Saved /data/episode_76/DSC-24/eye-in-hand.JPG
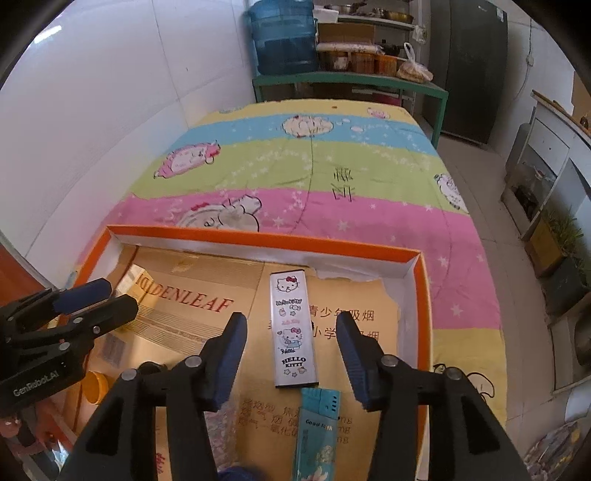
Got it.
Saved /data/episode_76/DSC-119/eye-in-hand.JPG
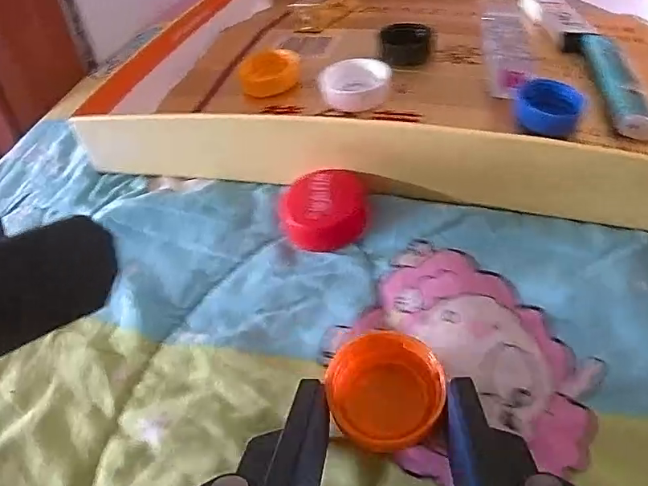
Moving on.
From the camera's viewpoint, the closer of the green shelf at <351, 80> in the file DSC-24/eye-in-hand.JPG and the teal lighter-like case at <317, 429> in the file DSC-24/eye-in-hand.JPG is the teal lighter-like case.
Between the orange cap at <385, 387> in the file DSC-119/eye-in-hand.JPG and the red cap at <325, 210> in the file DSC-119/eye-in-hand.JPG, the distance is 6.7 centimetres.
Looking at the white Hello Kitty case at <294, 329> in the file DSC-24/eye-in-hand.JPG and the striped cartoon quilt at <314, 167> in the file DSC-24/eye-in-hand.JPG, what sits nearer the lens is the white Hello Kitty case.
